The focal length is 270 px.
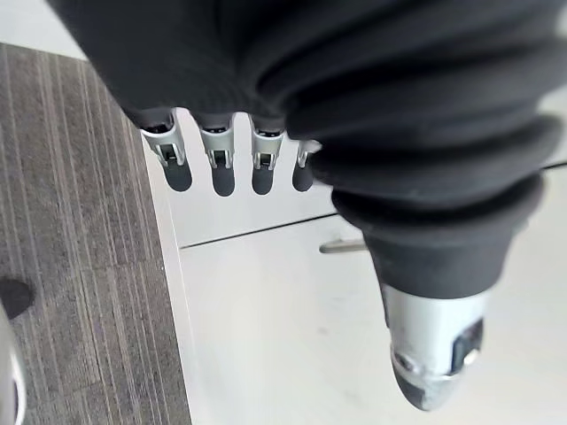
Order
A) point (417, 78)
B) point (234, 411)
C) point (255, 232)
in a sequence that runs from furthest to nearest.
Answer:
point (234, 411) > point (255, 232) > point (417, 78)

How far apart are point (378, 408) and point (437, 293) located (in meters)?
0.220

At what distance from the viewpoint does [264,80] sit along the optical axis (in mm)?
62

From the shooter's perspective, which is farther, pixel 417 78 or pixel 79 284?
pixel 79 284

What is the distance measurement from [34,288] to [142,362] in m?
0.245

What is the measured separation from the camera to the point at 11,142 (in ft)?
1.569

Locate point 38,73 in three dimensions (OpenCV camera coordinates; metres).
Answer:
(-0.480, -0.280, 0.509)

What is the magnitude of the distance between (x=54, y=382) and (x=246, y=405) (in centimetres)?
34.5

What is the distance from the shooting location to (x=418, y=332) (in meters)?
0.084

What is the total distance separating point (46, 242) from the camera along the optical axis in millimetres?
494

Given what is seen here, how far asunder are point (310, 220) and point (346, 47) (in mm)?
221

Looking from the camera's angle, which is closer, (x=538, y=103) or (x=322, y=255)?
(x=538, y=103)

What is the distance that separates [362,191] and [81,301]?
63.5 centimetres

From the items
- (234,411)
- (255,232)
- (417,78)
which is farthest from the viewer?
(234,411)

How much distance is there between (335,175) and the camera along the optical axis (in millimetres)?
66

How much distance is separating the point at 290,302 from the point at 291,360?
7.7 cm

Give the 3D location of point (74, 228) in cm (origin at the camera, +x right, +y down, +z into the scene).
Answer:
(-41.7, 1.7, 52.3)

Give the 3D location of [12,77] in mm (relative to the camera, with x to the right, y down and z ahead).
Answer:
(-509, -263, 485)

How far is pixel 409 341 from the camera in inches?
3.52

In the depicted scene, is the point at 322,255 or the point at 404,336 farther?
the point at 322,255

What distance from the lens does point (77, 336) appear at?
50.2 cm

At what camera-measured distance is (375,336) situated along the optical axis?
0.226 m

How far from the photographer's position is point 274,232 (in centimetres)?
31.8
